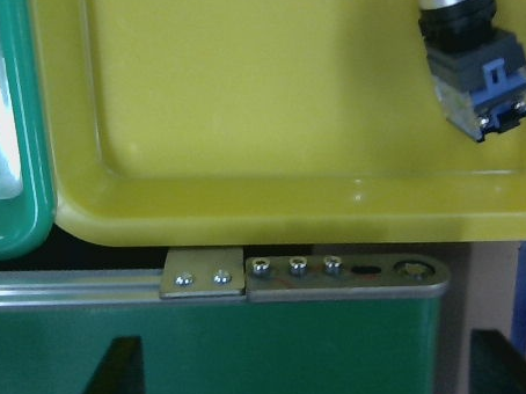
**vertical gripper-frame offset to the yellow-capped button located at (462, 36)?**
Moving 3.8 inches up aligns it.

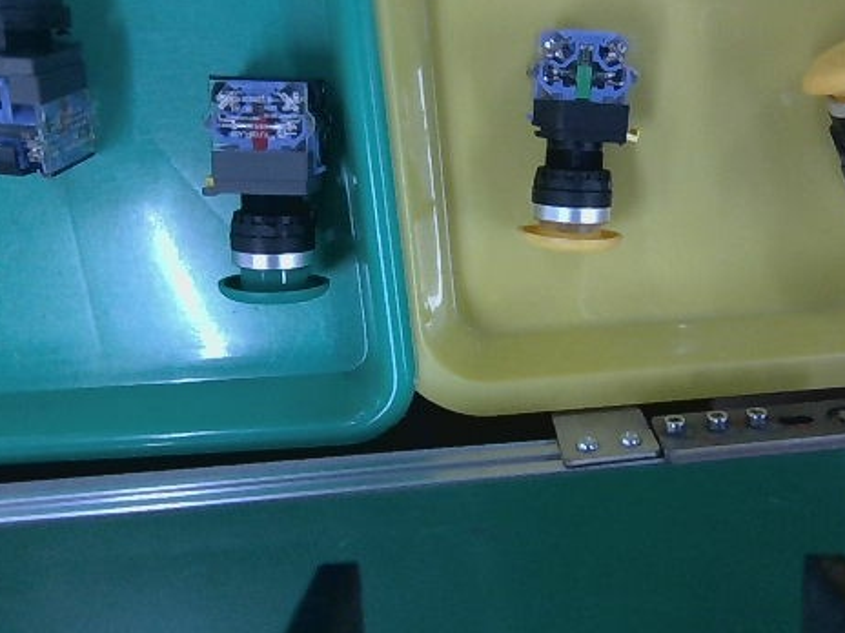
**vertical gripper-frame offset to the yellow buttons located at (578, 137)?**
Moving 3.6 inches up aligns it.

